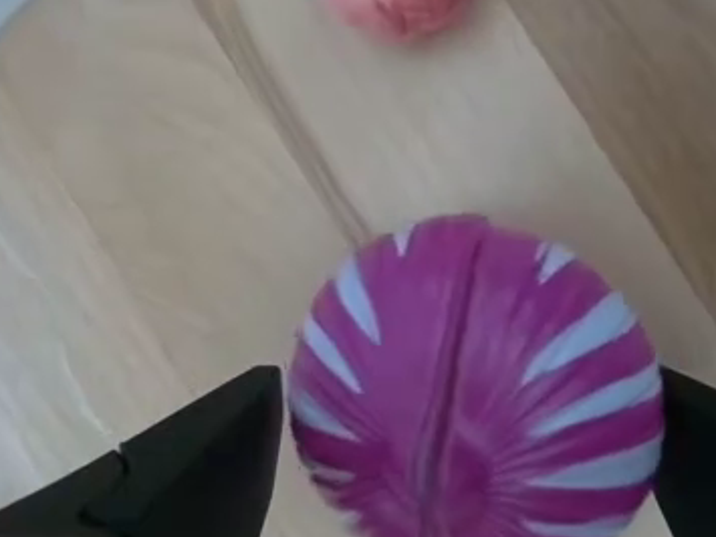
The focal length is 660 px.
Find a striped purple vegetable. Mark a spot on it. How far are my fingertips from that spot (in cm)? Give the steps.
Where the fingertips would meet: at (463, 401), depth ≈ 11.0 cm
Striped purple vegetable: at (476, 396), depth ≈ 8.0 cm
Ahead = object depth − fingertip depth = 8.0 − 11.0 = -3.0 cm
Right of the fingertips ≈ -0.1 cm
Down from the fingertips ≈ -0.6 cm
Total distance = √(ahead² + right² + down²) = √((-3.0)² + (-0.1)² + (-0.6)²) = 3.1 cm
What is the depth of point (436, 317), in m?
0.08
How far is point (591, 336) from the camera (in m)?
0.08
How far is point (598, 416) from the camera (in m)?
0.08
